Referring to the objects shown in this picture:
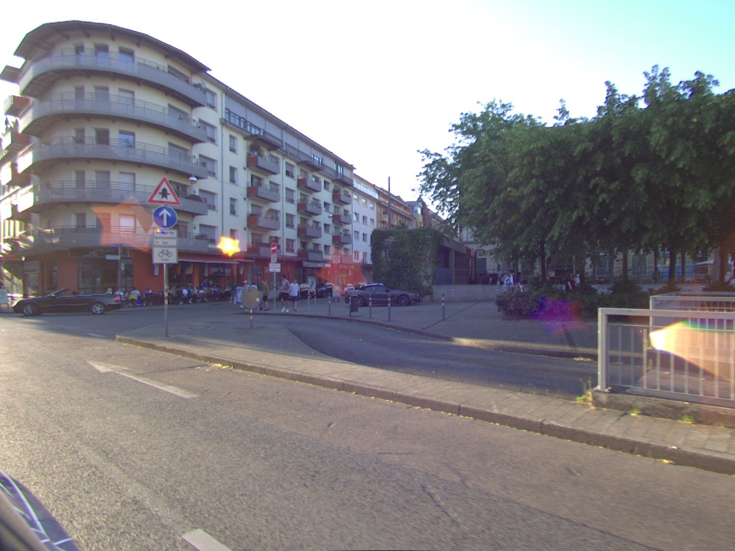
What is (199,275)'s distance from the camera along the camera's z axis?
39082 mm

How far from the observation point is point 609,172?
14133 mm

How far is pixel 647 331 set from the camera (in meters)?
11.9

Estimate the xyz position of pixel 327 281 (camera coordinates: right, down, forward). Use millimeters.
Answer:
(-5231, 809, 61670)

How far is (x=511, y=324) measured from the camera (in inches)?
573

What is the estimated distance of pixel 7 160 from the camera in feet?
144

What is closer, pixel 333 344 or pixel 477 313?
pixel 333 344

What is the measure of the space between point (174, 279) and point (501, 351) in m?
38.9

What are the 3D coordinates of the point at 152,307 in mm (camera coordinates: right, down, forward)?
(-14626, 2133, 31977)

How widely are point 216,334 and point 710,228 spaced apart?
15.2m

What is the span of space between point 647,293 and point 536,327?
3906mm

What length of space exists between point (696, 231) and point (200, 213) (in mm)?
32612

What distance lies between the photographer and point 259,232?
152ft

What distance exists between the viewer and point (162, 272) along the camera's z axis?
113 feet

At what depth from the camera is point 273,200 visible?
152 ft

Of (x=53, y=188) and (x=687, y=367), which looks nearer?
(x=687, y=367)

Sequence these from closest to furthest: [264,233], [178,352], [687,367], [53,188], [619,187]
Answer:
[687,367] → [178,352] → [619,187] → [53,188] → [264,233]

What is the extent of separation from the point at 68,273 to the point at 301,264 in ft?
84.3

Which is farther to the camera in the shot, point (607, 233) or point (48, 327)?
point (48, 327)

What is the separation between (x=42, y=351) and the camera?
11.0 m

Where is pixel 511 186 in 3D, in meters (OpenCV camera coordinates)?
(4.99, -3.02, 15.67)

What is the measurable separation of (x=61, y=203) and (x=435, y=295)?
82.4ft

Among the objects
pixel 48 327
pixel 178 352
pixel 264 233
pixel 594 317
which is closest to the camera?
pixel 178 352
